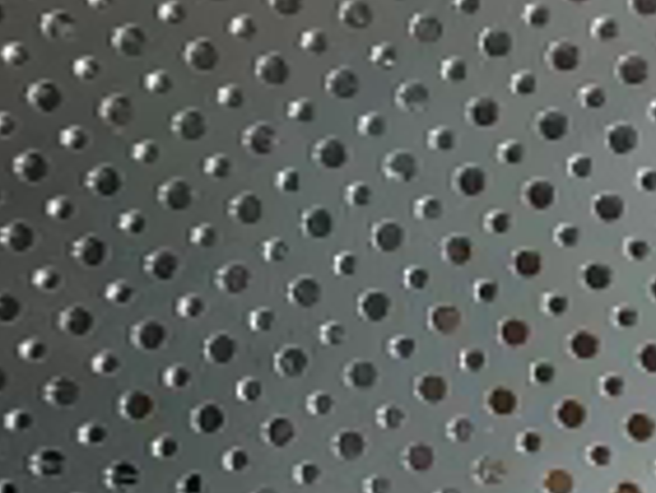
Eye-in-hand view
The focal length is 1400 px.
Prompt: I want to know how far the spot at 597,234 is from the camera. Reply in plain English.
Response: The distance between the camera and the spot at 597,234 comes out to 0.399 m.

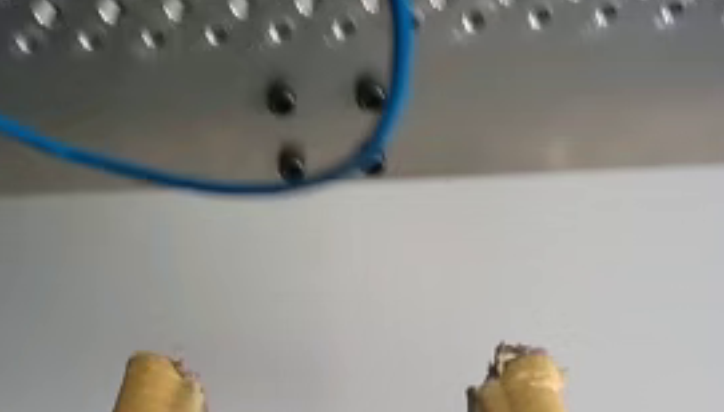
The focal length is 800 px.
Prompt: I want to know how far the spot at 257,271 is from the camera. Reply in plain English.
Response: The distance between the camera and the spot at 257,271 comes out to 0.544 m.

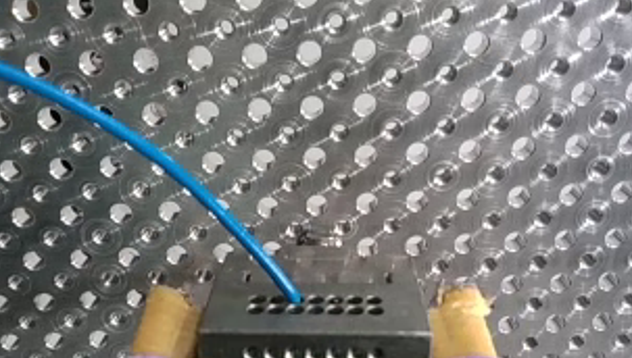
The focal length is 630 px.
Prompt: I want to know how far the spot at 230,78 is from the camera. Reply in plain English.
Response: The distance between the camera and the spot at 230,78 comes out to 0.240 m.

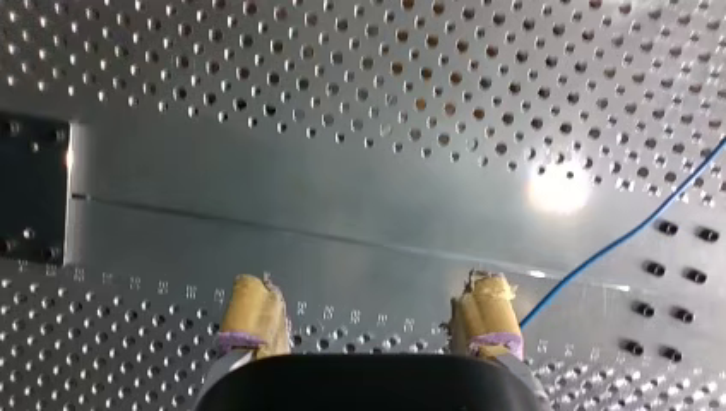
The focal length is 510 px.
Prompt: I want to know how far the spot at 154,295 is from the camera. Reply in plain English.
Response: The distance between the camera and the spot at 154,295 comes out to 0.377 m.

